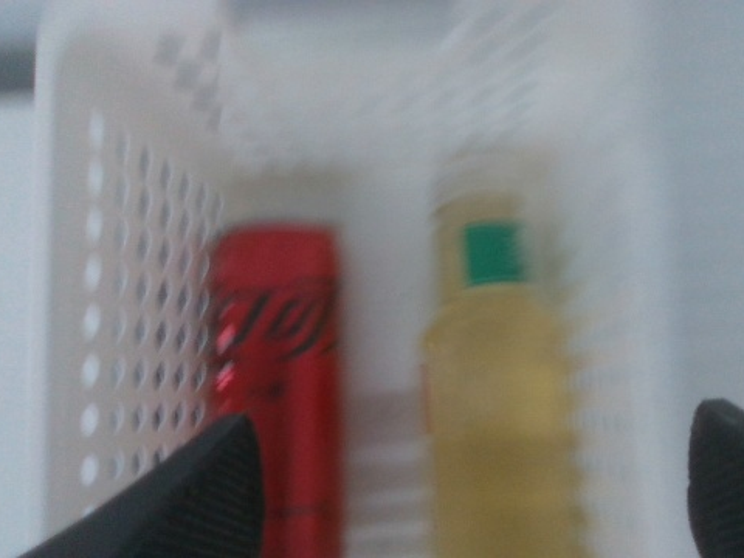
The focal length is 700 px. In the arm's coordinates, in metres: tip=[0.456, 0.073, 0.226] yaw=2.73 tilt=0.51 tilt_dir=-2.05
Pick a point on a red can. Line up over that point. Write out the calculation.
Red can: pixel (276, 372)
Spot straight below the gripper: (454, 420)
Offset right in the picture ≈ -0.065 m
Offset up in the picture ≈ 0.019 m
Picture right, in the arm's axes = (cos(yaw), sin(yaw)) = (cos(2.73), sin(2.73)) = (-0.916, 0.400)
Picture up, in the arm's axes = (-sin(yaw), cos(yaw)) = (-0.400, -0.916)
Move = offset right × picture right + offset up × picture up = -0.065 × (-0.916, 0.400) + 0.019 × (-0.400, -0.916) = (0.052, -0.043) m
New position = tip + move = (0.456, 0.073) + (0.052, -0.043) = (0.508, 0.030) m
Length of the move = √(0.052² + (-0.043)²) = 0.067 m
Lined up before moving (within 0.02 m)? 0.067 ≥ 0.02, so no
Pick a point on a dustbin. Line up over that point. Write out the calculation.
Dustbin: pixel (143, 233)
Spot straight below the gripper: (454, 420)
Offset right in the picture ≈ -0.111 m
Offset up in the picture ≈ 0.070 m
Picture right, in the arm's axes = (cos(yaw), sin(yaw)) = (cos(2.73), sin(2.73)) = (-0.916, 0.400)
Picture up, in the arm's axes = (-sin(yaw), cos(yaw)) = (-0.400, -0.916)
Move = offset right × picture right + offset up × picture up = -0.111 × (-0.916, 0.400) + 0.070 × (-0.400, -0.916) = (0.074, -0.109) m
New position = tip + move = (0.456, 0.073) + (0.074, -0.109) = (0.530, -0.036) m
Length of the move = √(0.074² + (-0.109)²) = 0.132 m
Lined up before moving (within 0.02 m)? 0.132 ≥ 0.02, so no
